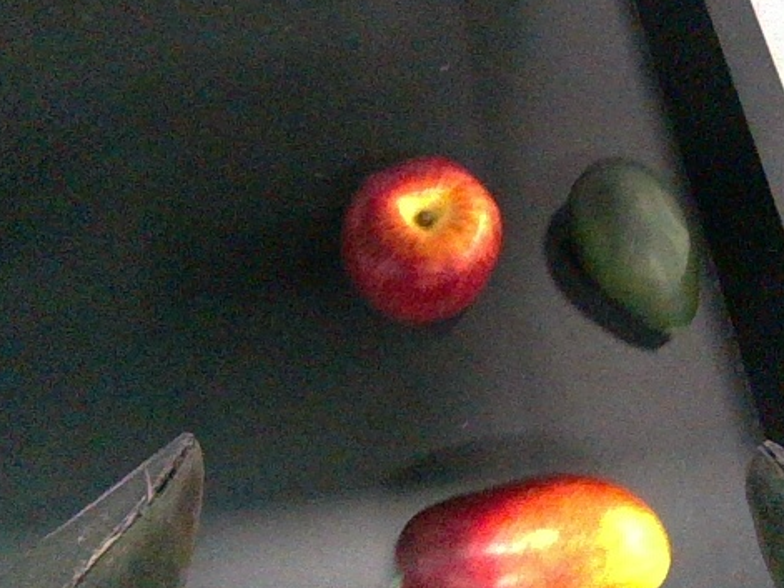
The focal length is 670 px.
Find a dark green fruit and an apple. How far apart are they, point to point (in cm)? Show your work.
Dark green fruit: pixel (635, 245), depth ≈ 33.4 cm
Apple: pixel (420, 237), depth ≈ 31.0 cm
Gap across the image ≈ 10.8 cm
Depth gap = 33.4 − 31.0 = 2.4 cm
Distance = √(gap across the image² + depth gap²) = √(10.8² + 2.4²) = 11.1 cm
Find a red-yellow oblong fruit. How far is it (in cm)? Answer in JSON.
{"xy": [535, 553], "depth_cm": 27.5}
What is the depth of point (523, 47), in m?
0.43
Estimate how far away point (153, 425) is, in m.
0.34
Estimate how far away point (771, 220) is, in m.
0.32
